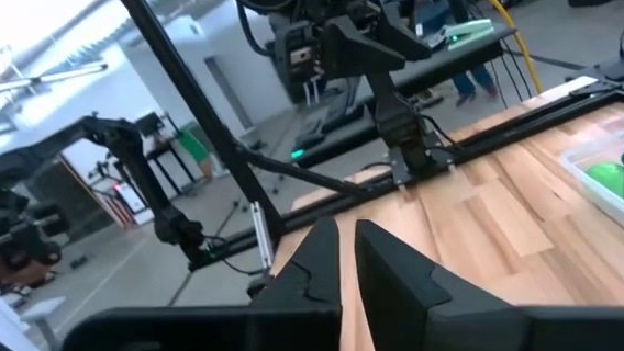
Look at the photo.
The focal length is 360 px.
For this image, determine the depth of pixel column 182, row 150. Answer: 17ft.
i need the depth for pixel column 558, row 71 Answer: 10ft.
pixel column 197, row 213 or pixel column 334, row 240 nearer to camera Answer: Pixel column 334, row 240.
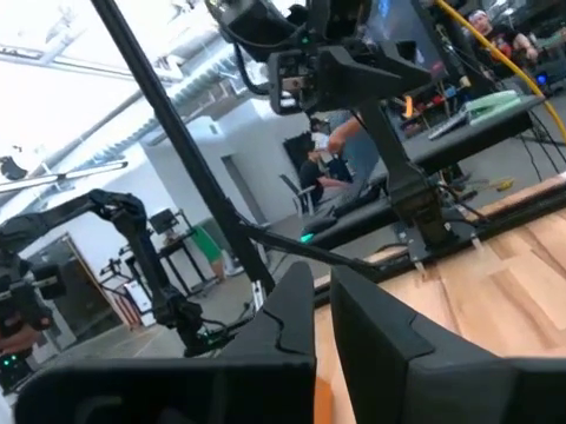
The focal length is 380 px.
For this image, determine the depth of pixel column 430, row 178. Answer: 2ft.
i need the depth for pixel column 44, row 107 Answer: 16ft.
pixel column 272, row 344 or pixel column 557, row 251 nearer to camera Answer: Pixel column 272, row 344.
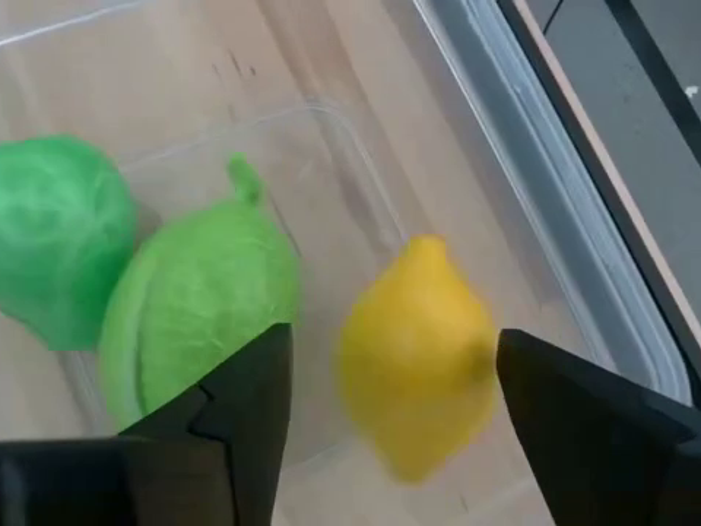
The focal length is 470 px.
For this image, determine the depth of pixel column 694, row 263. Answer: 4ft.
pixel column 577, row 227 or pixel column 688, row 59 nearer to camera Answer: Pixel column 577, row 227.
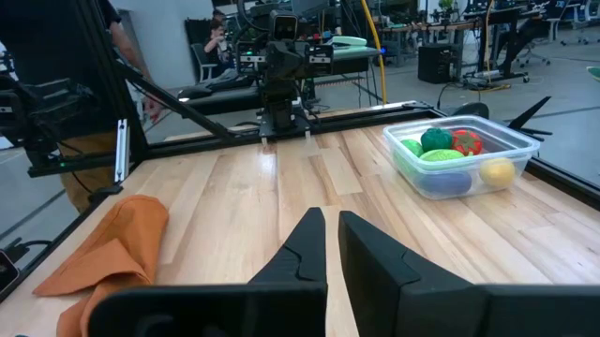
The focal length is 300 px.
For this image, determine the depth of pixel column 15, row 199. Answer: 9ft.
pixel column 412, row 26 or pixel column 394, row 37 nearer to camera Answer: Pixel column 412, row 26.
